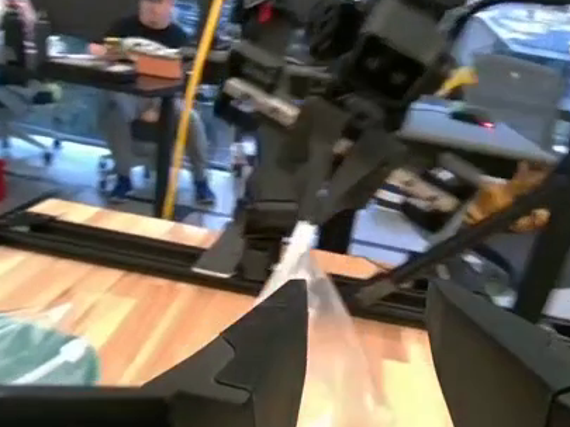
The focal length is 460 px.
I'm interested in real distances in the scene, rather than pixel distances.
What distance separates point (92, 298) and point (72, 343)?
0.937ft

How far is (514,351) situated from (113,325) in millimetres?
519

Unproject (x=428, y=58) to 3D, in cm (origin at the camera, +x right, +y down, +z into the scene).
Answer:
(8.6, -9.3, 26.8)

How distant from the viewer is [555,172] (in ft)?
1.67

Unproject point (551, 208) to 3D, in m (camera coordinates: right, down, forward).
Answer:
(0.314, -0.006, 0.517)

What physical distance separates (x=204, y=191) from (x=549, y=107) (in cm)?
188.8

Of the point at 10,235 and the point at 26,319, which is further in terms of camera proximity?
the point at 10,235

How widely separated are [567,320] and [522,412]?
67.6cm

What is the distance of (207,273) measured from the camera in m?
0.61

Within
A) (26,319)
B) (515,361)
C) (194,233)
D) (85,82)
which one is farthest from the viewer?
(85,82)

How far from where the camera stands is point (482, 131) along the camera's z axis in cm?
101.3

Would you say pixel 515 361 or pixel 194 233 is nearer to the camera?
pixel 515 361

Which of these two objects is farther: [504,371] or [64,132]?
[64,132]

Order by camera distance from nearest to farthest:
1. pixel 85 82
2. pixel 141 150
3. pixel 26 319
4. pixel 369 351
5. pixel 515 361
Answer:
1. pixel 515 361
2. pixel 26 319
3. pixel 369 351
4. pixel 85 82
5. pixel 141 150

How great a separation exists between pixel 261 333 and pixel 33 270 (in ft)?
2.00

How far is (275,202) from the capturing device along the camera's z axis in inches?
22.48

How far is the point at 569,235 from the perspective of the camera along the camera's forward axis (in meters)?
0.51

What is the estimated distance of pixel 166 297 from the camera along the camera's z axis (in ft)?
1.92

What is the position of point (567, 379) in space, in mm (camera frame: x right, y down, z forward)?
(37, 22, 56)

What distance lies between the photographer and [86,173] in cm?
289.4

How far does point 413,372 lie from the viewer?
0.52 meters

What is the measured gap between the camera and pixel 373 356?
1.767ft

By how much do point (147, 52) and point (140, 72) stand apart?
0.09 metres
